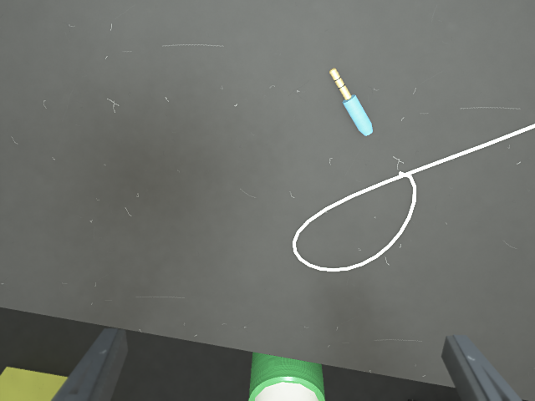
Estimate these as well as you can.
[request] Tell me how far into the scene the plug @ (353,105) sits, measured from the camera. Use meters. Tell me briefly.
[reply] About 0.419 m.
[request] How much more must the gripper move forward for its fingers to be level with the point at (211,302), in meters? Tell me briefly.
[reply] Something like 0.312 m.
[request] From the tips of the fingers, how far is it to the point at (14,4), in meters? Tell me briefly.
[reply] The gap is 0.396 m.
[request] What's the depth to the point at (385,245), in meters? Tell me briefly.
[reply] I'd say 0.490 m.
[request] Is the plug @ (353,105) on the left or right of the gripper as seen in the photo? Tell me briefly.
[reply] It's right for the plug @ (353,105).
